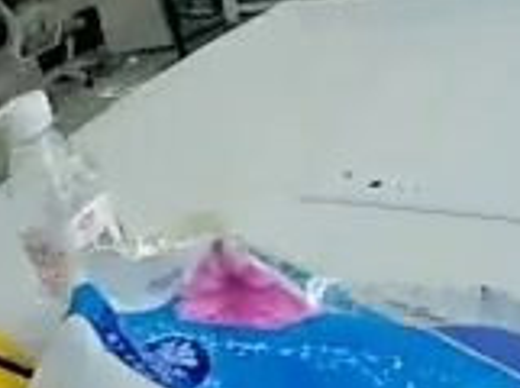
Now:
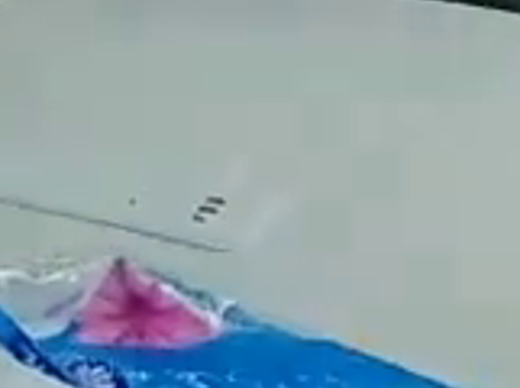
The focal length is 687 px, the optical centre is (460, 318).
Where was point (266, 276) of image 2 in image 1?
out of view
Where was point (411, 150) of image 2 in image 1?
out of view
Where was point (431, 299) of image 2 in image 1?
out of view
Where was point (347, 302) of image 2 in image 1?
out of view
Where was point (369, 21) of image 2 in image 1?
out of view
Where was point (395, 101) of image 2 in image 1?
out of view
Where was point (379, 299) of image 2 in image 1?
out of view
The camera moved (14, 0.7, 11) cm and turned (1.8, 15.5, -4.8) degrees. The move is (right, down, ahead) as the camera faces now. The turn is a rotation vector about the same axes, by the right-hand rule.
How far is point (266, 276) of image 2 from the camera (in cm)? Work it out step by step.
In image 1: out of view, so can't triangulate
Depth by eye ~ 33.6 cm
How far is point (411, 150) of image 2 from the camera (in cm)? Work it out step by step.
In image 1: out of view, so can't triangulate
Depth by eye ~ 46.5 cm
